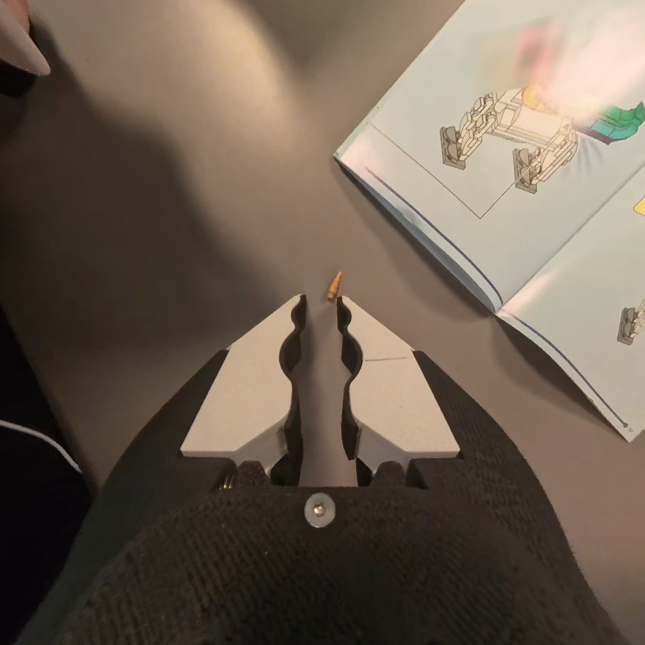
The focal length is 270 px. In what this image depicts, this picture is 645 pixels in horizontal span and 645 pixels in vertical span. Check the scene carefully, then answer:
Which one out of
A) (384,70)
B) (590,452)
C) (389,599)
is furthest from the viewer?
(590,452)

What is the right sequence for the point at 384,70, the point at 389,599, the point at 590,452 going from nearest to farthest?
1. the point at 389,599
2. the point at 384,70
3. the point at 590,452

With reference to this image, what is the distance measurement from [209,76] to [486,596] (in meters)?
0.212

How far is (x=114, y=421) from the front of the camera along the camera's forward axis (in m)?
0.164

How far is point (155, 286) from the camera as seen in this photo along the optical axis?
154 mm

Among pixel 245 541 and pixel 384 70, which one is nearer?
pixel 245 541

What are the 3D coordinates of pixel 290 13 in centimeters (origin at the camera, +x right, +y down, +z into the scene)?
(-1.6, -15.5, 13.6)

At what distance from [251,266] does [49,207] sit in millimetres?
113

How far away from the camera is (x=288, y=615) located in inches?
1.53

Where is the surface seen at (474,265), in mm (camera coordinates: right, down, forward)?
(79, -29, 140)

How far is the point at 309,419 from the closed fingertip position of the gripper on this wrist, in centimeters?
7.5

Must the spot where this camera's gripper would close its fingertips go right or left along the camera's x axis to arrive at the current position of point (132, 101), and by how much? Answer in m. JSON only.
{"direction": "left", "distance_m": 0.098}

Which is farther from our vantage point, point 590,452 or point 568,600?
point 590,452

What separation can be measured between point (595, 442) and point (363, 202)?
20.5 cm

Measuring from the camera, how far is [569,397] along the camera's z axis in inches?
6.50

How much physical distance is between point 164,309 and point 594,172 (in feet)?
0.782

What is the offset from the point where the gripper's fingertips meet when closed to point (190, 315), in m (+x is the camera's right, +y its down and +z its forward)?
(-0.076, 0.010, 0.003)

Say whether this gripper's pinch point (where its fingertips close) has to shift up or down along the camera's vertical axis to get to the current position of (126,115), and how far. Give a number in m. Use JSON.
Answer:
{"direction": "up", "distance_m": 0.095}

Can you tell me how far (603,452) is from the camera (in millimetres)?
170

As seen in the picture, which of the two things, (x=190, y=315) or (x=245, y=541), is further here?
(x=190, y=315)

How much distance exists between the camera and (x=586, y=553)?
0.179 m

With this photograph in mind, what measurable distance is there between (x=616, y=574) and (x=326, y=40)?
37.1cm

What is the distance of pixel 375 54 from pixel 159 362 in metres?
0.204

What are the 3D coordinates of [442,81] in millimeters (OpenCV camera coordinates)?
(61, -121, 136)

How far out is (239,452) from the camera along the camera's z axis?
6.4 centimetres

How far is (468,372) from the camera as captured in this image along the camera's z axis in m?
0.163

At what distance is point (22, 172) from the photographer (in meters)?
0.144
